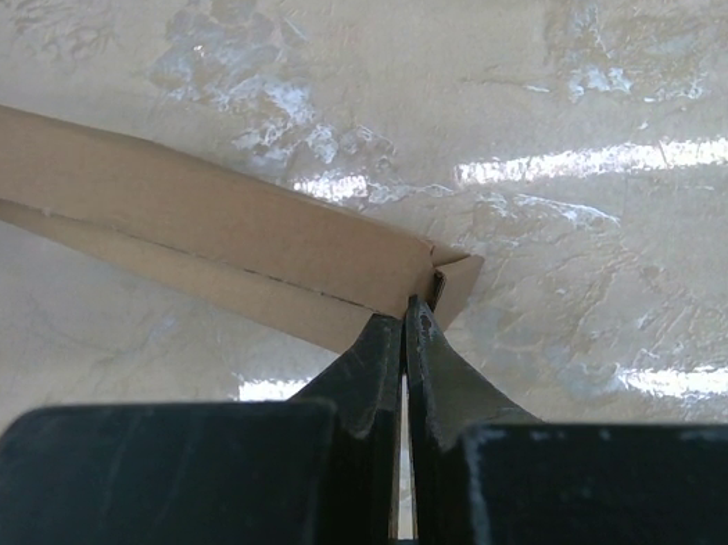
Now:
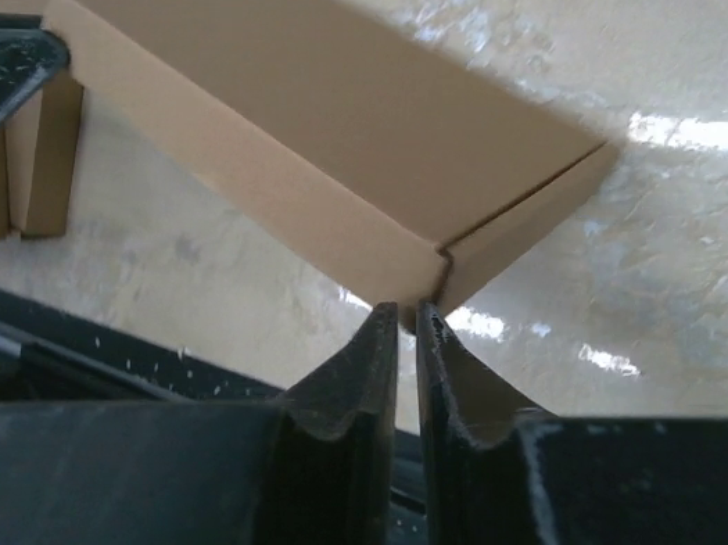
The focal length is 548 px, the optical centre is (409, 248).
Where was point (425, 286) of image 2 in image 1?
moved
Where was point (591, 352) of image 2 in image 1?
hidden
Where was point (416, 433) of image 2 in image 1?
hidden
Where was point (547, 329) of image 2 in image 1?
hidden
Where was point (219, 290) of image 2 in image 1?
hidden
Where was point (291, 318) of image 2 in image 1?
hidden
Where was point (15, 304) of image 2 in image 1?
out of view
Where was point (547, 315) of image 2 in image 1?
hidden
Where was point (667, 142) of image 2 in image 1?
[510, 215]
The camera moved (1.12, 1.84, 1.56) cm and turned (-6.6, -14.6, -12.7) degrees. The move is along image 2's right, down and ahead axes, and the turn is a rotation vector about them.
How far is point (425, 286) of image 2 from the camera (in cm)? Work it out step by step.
Same point in image 1: it moved, so can't triangulate
Depth ≈ 14.6 cm
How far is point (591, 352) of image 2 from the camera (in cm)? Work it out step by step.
Same point in image 1: hidden, so can't triangulate
Depth ≈ 25.0 cm
